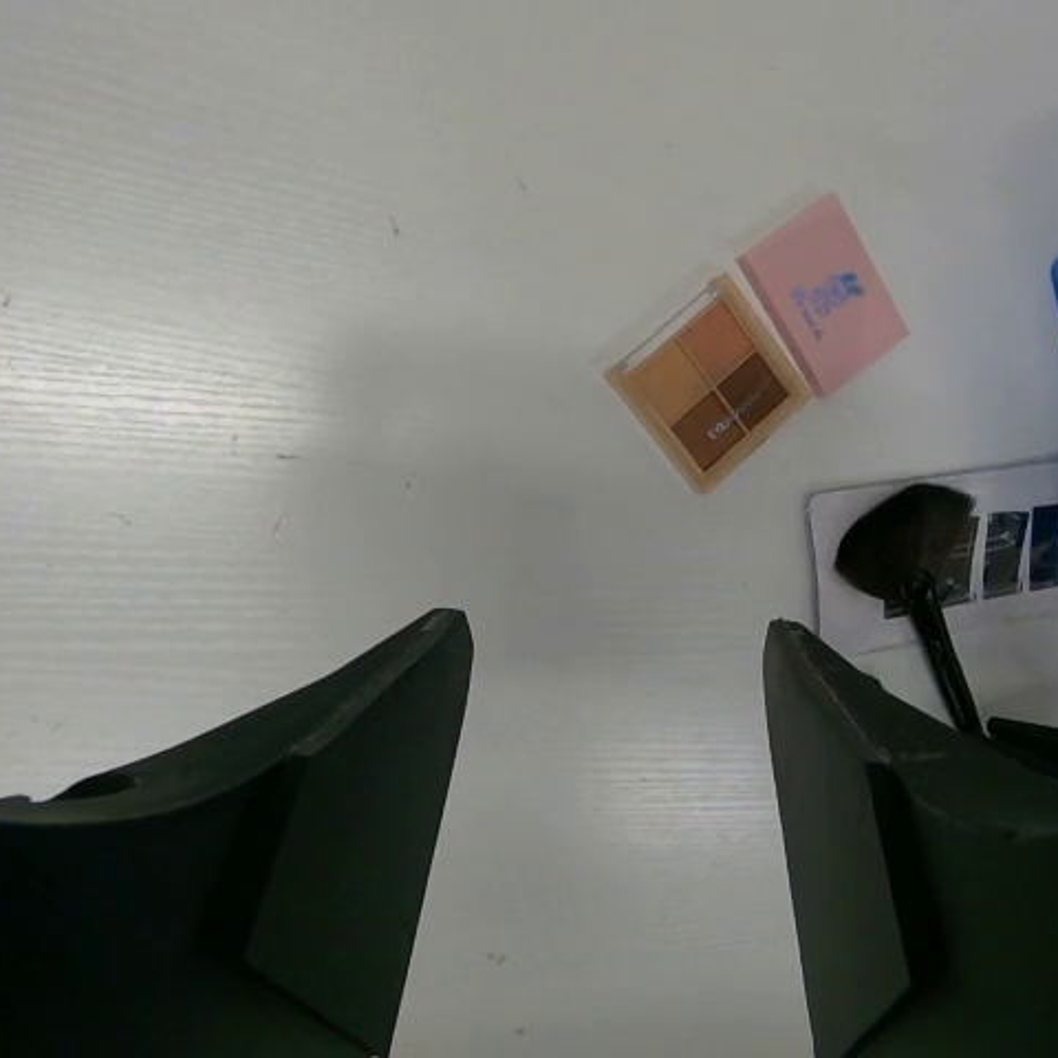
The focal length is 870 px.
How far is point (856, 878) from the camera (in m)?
0.084
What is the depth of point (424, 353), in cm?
33.6
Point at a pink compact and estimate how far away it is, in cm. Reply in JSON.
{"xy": [814, 276], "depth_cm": 37.8}
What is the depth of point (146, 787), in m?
0.074
